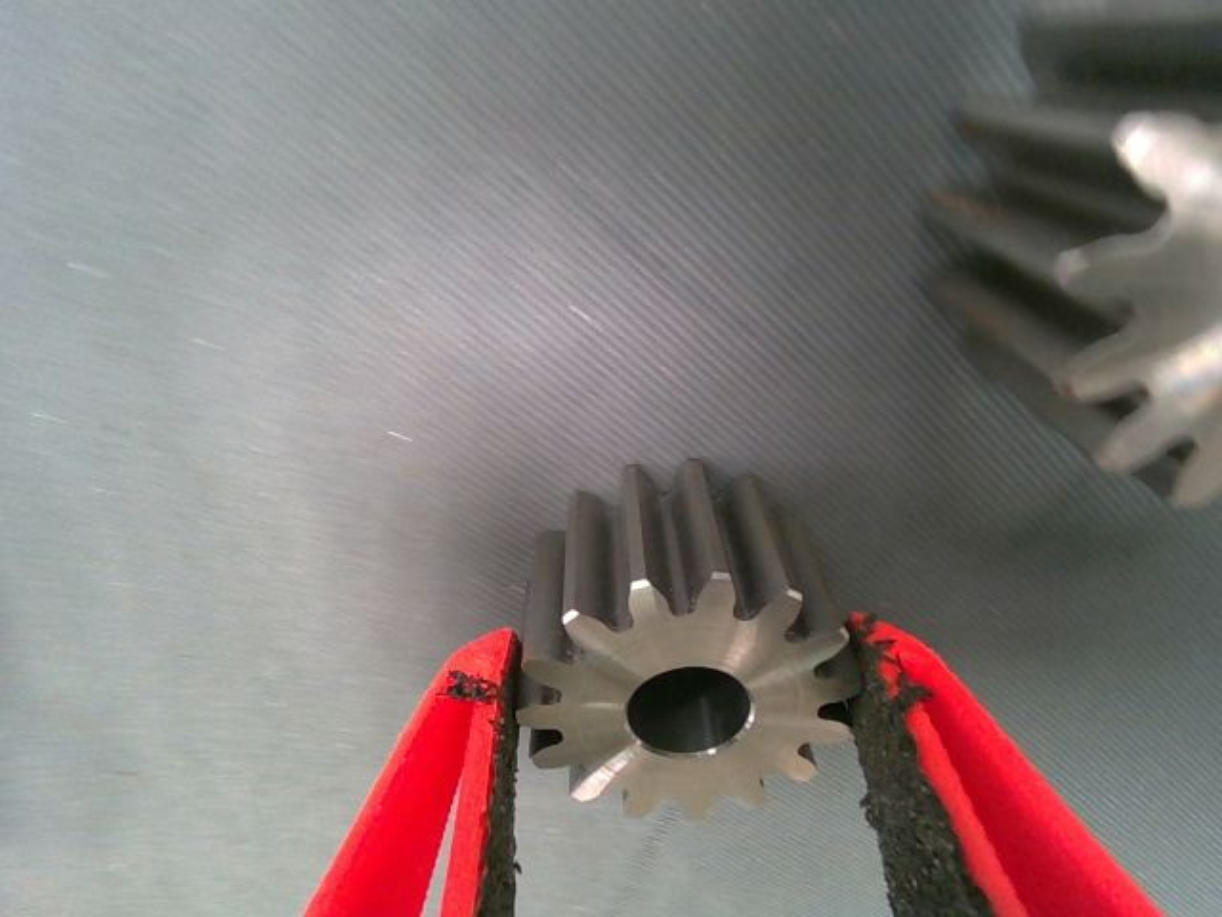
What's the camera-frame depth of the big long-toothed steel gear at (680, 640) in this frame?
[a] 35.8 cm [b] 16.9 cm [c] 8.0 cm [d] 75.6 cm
[c]
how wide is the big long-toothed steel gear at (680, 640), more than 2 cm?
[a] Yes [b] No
[a]
